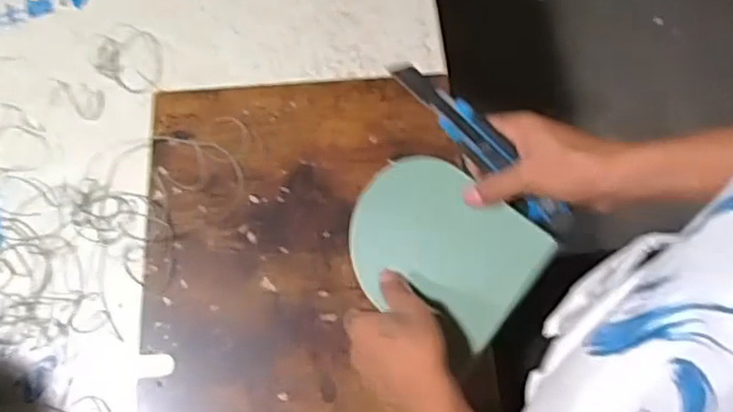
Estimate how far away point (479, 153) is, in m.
0.520
